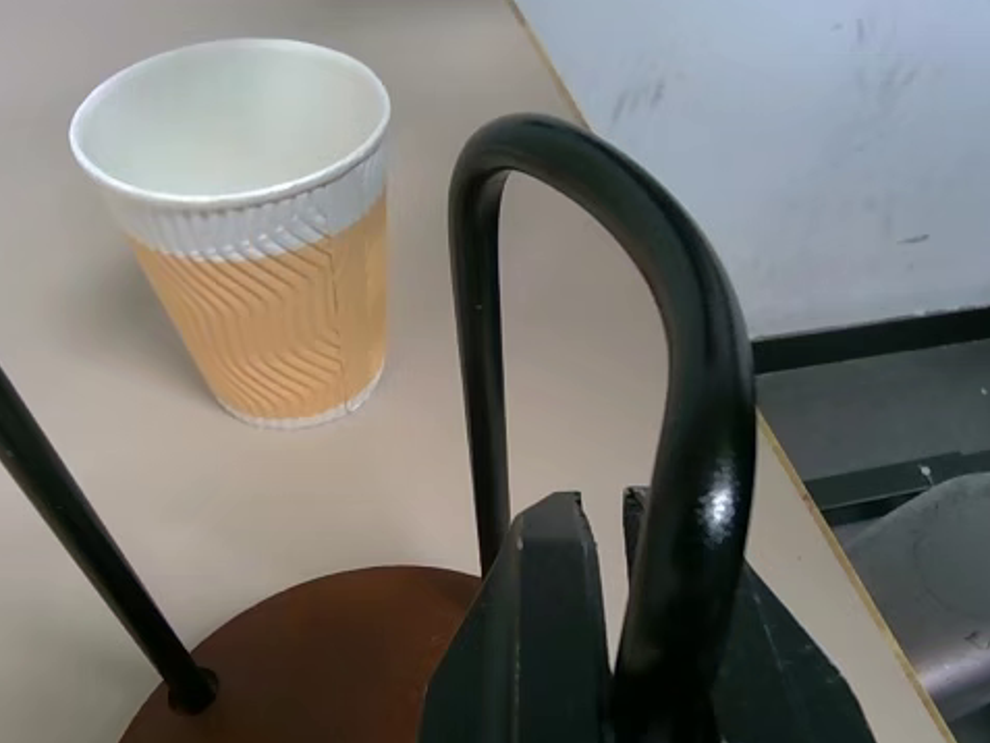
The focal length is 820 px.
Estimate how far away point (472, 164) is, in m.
0.09
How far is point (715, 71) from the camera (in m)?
0.79
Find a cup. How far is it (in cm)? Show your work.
Location: (235, 150)
Endpoints: (230, 40), (230, 411)
Size in pixels = 411 − 40 = 371 px
True size ≈ 10.1 cm
Distance = focal length × true size ÷ size in pixels = 820 × 10.1 ÷ 371 = 22.3 cm
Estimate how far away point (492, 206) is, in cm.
9.8
